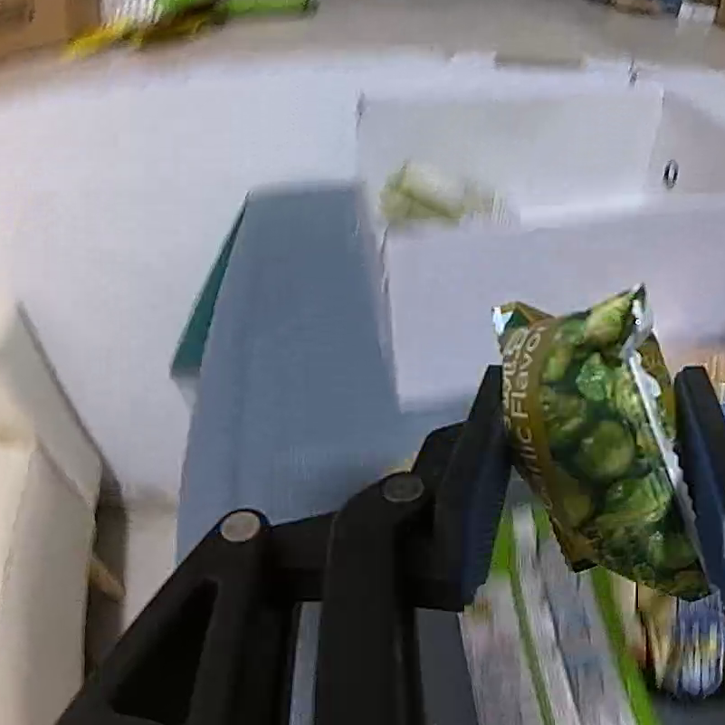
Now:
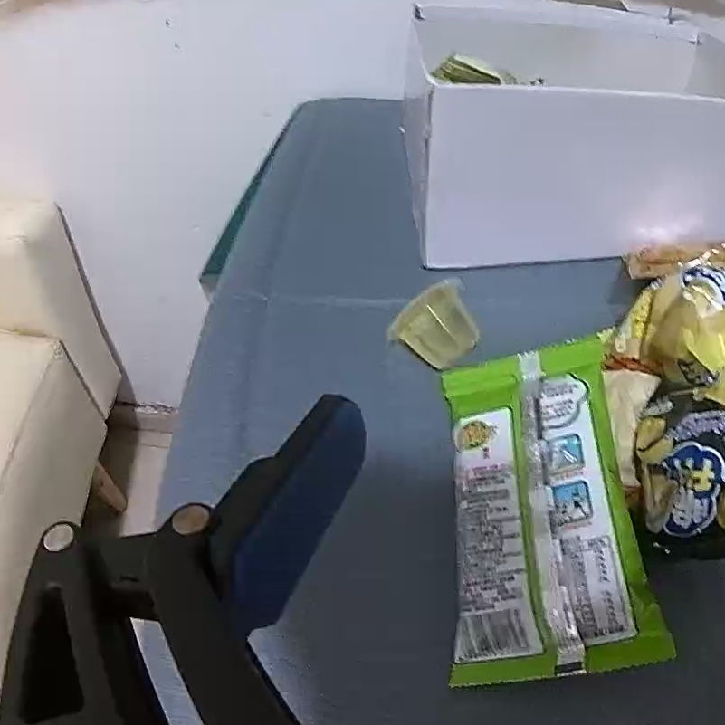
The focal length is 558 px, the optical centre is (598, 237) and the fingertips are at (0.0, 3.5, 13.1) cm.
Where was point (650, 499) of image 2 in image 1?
[658, 659]
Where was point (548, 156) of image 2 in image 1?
[516, 293]
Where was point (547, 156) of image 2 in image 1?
[514, 294]
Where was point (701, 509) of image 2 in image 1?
[708, 676]
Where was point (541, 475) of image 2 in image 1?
[550, 649]
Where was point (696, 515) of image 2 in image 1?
[704, 682]
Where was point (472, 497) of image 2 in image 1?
[485, 670]
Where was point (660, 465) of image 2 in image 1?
[665, 631]
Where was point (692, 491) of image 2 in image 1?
[700, 659]
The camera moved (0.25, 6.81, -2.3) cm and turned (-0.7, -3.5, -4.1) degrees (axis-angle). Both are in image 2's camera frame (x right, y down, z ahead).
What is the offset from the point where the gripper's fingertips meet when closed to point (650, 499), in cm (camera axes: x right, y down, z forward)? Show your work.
Same point in image 1: (658, 659)
Lens distortion: too large to triangulate
Depth by eye ≈ 20.5 cm
Right of the camera ≈ 2.1 cm
Down from the camera ≈ 10.5 cm
Offset = (right, down, depth) − fingertips = (2.1, 10.5, 20.5) − (0.0, 3.5, 13.1) = (2.1, 7.0, 7.4) cm
Between the fingers? no
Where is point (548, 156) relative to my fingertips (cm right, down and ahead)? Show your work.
Same point in image 1: (516, 293)
Lens distortion: small
Corrected for the turn = (516, 293) rotated by (0.7, 3.5, 4.1) degrees = (547, 281)
Parallax in y = 281 − 156 = 125 px
Pixels from centre = 281 − 237 = 44 px
Depth = (focal length × move down − pixels from centre × move ahead) ÷ parallax = (558 × 6.81 − 44 × (-2.3)) ÷ 125 = (3799.98 − (-101.2)) ÷ 125 = 3901.18 ÷ 125 = 31.2 cm
Right of the camera = (x − centre x) × depth ÷ focal length = (548 − 598) × 31.2 ÷ 558 = -2.8 cm
Down from the camera = (y − centre y) × depth ÷ focal length = (156 − 237) × 31.2 ÷ 558 = -4.5 cm
Offset = (right, down, depth) − fingertips = (-2.8, -4.5, 31.2) − (0.0, 3.5, 13.1) = (-2.8, -8.0, 18.1) cm
Between the fingers? no
